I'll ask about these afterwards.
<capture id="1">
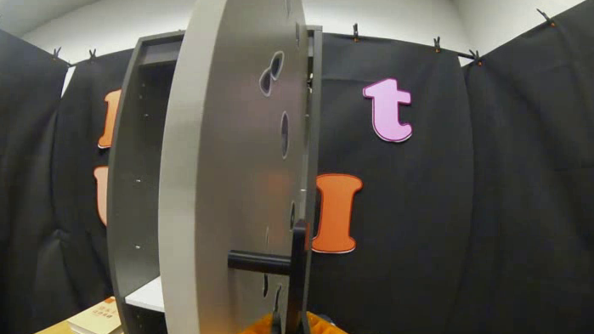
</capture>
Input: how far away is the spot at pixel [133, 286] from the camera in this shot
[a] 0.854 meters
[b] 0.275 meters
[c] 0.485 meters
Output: [c]
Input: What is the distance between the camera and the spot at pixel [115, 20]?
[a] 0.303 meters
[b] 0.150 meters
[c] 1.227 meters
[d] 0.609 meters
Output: [c]
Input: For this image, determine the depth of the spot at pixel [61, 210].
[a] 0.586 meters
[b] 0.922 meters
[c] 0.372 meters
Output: [b]
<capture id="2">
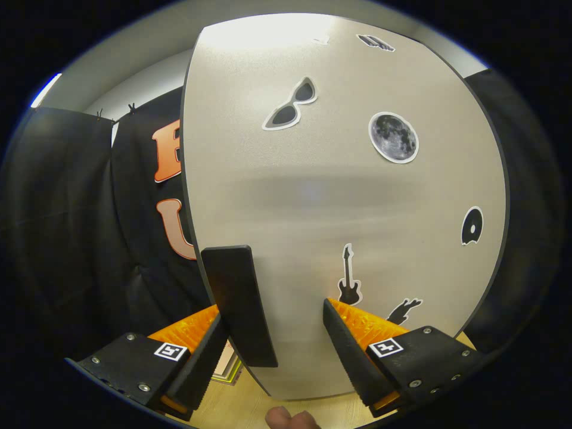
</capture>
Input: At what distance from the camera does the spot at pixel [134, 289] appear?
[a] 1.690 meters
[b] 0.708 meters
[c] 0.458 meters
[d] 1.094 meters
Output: [b]
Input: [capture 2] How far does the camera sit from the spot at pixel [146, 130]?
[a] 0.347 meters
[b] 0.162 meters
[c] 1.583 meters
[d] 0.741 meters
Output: [d]
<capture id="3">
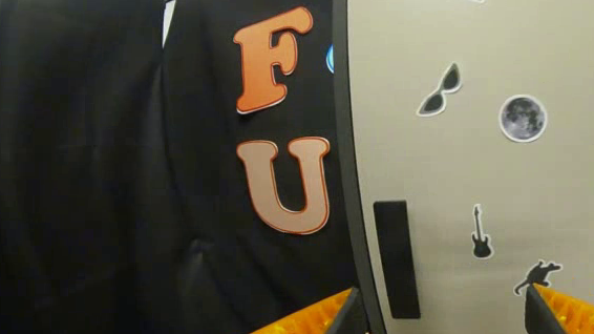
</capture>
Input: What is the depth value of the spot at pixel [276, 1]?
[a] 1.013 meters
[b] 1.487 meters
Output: [a]
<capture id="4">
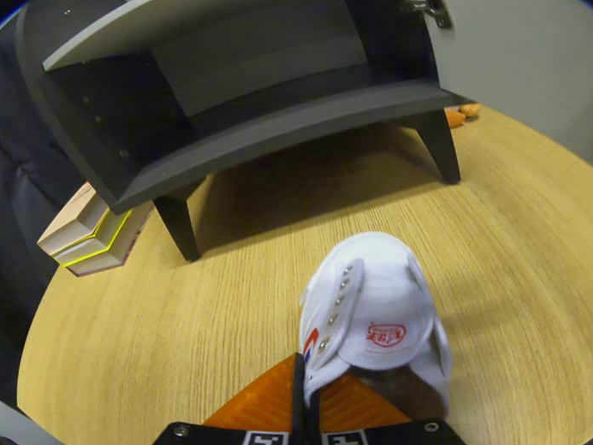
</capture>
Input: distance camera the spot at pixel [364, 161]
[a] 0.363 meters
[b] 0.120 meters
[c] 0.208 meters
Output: [a]
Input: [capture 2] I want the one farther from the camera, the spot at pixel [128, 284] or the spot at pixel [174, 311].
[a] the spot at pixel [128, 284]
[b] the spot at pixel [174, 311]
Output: [b]
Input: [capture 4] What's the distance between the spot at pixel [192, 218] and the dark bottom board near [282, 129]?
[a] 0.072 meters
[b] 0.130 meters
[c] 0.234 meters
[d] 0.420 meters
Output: [c]
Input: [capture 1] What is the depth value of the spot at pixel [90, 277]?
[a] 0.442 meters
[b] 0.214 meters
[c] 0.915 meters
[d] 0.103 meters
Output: [c]
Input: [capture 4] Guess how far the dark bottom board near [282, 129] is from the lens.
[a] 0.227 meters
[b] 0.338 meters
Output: [a]
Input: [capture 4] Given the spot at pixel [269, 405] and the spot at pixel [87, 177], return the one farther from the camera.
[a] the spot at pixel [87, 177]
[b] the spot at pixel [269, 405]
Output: [a]
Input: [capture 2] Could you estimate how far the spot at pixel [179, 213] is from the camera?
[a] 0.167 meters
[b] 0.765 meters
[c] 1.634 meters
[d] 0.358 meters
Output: [b]
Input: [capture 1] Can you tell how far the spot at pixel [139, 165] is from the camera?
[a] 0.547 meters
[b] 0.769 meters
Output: [a]
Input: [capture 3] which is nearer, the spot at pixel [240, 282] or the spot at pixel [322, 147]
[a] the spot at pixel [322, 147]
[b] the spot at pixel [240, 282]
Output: [a]
